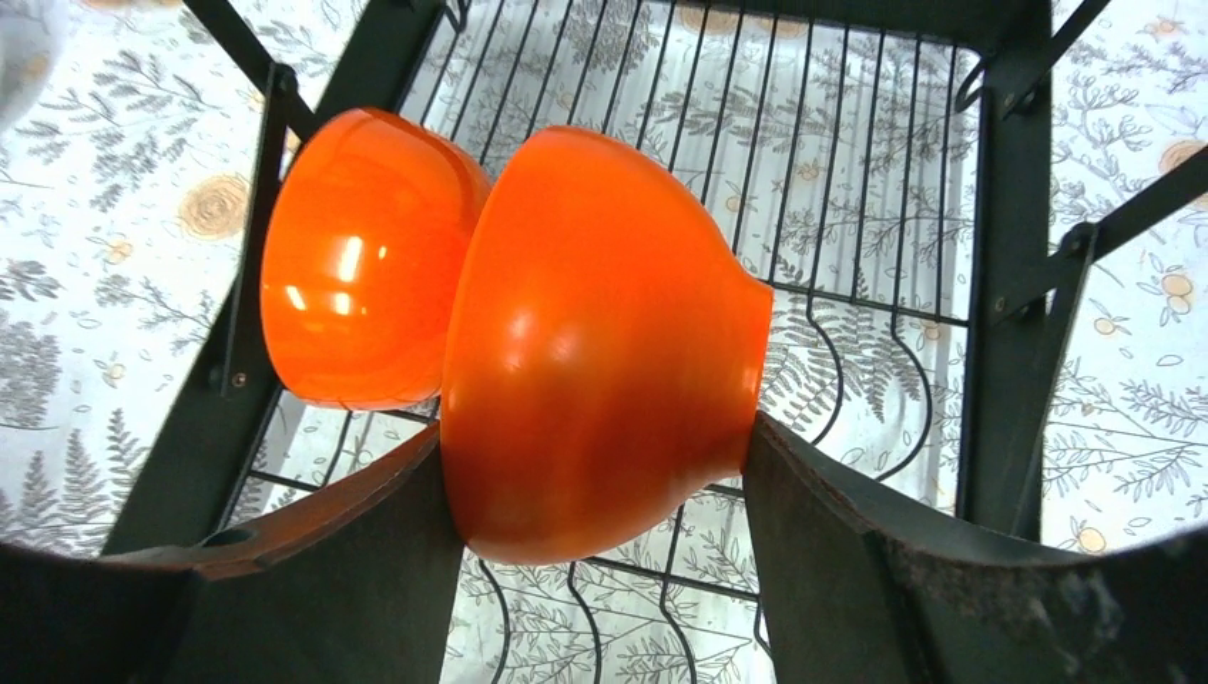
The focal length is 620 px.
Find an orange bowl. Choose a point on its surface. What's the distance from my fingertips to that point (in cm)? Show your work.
Where the fingertips would meet: at (606, 425), depth ≈ 14.9 cm
Orange bowl: at (383, 188), depth ≈ 18.7 cm
Ahead = object depth - fingertip depth = 18.7 - 14.9 = 3.8 cm
Right of the fingertips ≈ -6.8 cm
Down from the fingertips ≈ -6.7 cm
Straight-line distance = sqrt(ahead^2 + right^2 + down^2) = sqrt(3.8^2 + (-6.8)^2 + (-6.7)^2) = 10.3 cm
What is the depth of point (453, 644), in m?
0.247
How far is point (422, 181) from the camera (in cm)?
19.4
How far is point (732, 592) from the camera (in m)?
0.249
